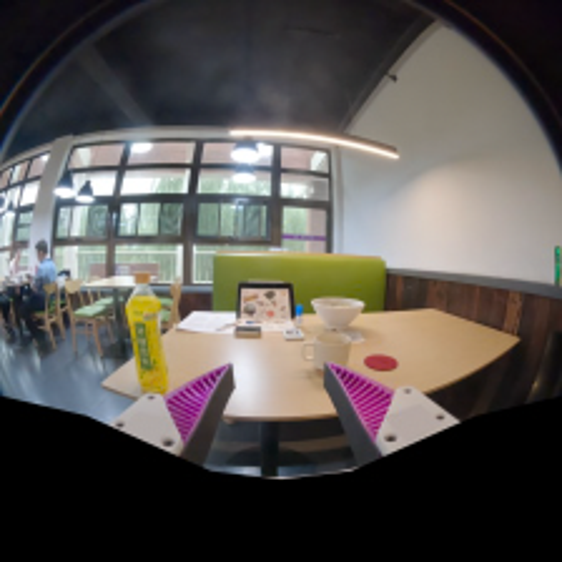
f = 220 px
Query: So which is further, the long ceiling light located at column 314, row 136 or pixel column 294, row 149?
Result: Pixel column 294, row 149
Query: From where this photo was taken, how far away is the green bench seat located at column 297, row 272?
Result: 1.63m
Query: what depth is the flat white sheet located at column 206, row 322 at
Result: 0.82m
